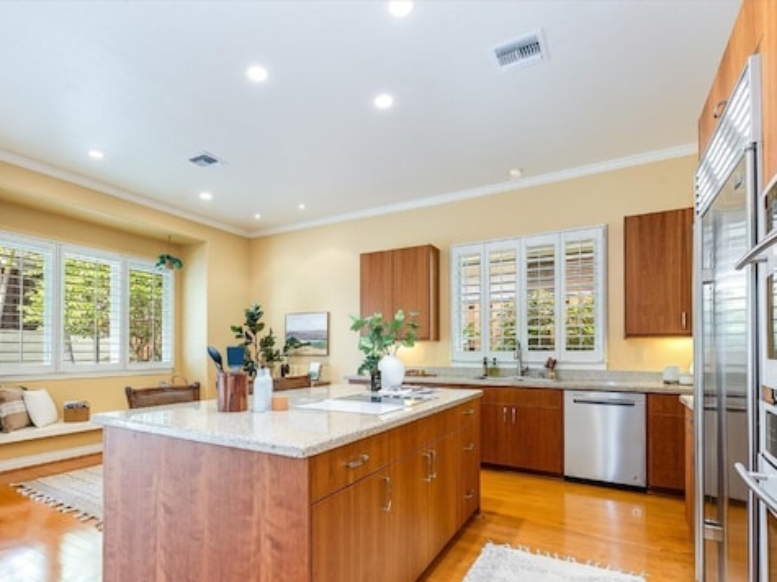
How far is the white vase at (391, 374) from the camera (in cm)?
269.4
